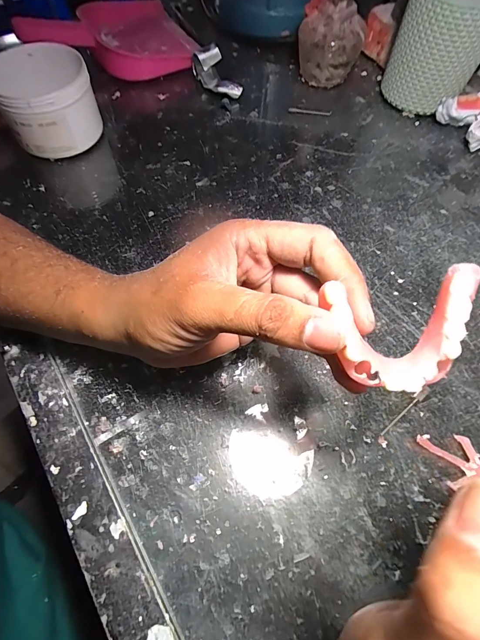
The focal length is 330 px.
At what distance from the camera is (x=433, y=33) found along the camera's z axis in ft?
1.143

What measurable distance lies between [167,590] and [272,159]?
380 mm

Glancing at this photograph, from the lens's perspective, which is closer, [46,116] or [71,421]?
[71,421]

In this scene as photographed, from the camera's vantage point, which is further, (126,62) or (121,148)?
(126,62)

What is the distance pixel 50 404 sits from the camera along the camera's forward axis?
9.03 inches

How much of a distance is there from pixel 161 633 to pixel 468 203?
428 millimetres

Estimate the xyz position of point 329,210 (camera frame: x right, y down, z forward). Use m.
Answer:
(0.085, -0.103, 0.332)

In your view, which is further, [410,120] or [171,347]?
[410,120]

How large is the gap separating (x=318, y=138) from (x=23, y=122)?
11.74 inches

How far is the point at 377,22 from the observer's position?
1.441ft

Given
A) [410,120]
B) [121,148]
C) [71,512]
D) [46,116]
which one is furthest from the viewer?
[410,120]

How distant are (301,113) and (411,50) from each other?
0.382 feet

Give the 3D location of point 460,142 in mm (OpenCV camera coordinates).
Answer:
(242, -193, 394)

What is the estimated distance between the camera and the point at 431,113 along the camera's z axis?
15.95 inches

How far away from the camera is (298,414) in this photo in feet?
0.768

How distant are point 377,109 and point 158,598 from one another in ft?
1.679

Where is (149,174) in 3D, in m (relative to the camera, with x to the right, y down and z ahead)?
(-0.093, -0.146, 0.347)

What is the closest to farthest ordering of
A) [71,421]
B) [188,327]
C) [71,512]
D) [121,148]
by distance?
[188,327] → [71,512] → [71,421] → [121,148]

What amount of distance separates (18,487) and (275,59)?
2.075ft

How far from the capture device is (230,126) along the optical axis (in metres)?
0.392

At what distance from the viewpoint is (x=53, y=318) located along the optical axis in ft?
0.636

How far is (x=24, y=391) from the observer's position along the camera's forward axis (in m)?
0.233

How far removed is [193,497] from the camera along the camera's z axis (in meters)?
0.204
